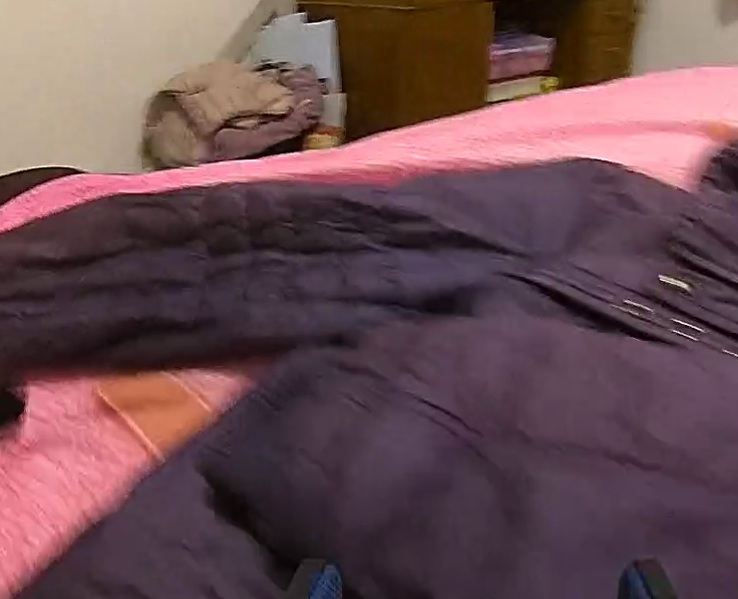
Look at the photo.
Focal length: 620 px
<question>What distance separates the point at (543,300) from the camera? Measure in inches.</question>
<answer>11.1 in, roughly.</answer>
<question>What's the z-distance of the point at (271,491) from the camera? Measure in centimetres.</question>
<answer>The camera is 20.8 cm from the point at (271,491).</answer>
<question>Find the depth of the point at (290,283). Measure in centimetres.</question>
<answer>Somewhere near 29.9 cm.</answer>
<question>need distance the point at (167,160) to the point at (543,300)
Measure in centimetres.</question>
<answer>Approximately 160.0 cm.</answer>
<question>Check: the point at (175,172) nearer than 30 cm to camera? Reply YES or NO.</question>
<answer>NO.</answer>
